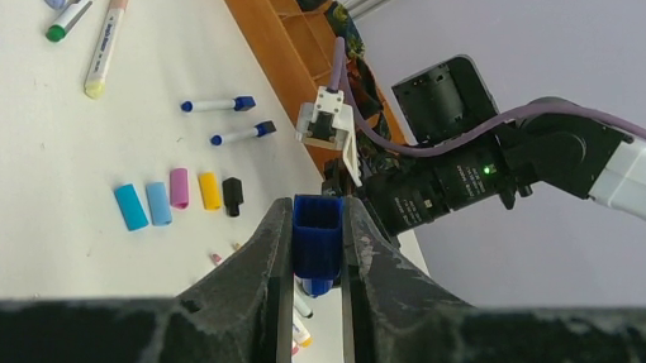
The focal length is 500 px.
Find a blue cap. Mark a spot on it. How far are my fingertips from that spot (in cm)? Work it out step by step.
Where the fingertips would meet: pixel (317, 208), depth ≈ 14.9 cm
Blue cap: pixel (317, 244), depth ≈ 12.9 cm
Forward = object depth - fingertip depth = 12.9 - 14.9 = -2.0 cm
Right of the fingertips ≈ 0.0 cm
Down from the fingertips ≈ 0.7 cm
Straight-line distance = sqrt(forward^2 + right^2 + down^2) = sqrt((-2.0)^2 + 0.0^2 + 0.7^2) = 2.1 cm
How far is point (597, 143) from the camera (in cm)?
35.8
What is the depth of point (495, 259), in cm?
81.9
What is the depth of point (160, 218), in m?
0.34
